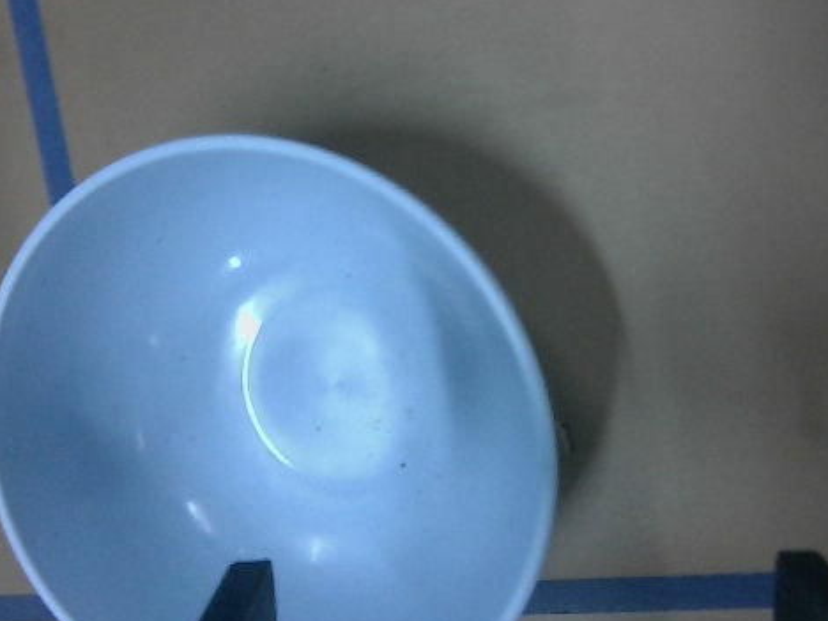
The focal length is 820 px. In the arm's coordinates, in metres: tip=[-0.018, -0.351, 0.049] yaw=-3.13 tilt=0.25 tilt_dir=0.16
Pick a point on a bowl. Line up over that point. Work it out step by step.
Bowl: pixel (273, 418)
Where the gripper would land: (556, 469)
Error right in the picture ≈ -0.078 m
Error up in the picture ≈ 0.011 m
Picture right, in the arm's axes = (cos(yaw), sin(yaw)) = (cos(-3.13), sin(-3.13)) = (-1.000, -0.012)
Picture up, in the arm's axes = (-sin(yaw), cos(yaw)) = (0.012, -1.000)
Move = error right · picture right + error up · picture up = -0.078 · (-1.000, -0.012) + 0.011 · (0.012, -1.000) = (0.078, -0.010) m
Target = tip + move = (-0.018, -0.351) + (0.078, -0.010) = (0.060, -0.361) m
Length of the move = √(0.078² + (-0.010)²) = 0.079 m
Lined up to begin with (within 0.02 m)? 0.079 ≥ 0.02, so no
